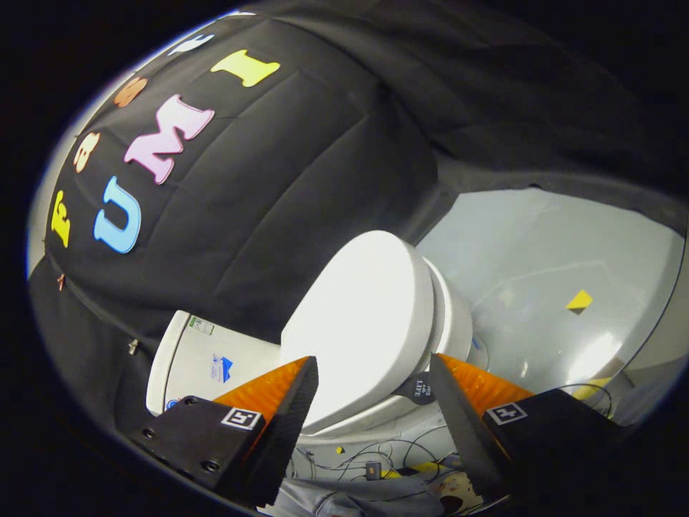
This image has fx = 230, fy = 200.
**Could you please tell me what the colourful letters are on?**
The colourful letters are on the black cloth.

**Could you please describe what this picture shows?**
A wide-angle view past two gripper fingers shows a white toilet with its lid closed, in front of black cloth decorated with colourful letters.

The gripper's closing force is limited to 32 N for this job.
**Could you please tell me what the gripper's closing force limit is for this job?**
The closing force limit is 32 N.

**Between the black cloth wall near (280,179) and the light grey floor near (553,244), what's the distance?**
84.7 cm

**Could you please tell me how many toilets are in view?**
One toilet

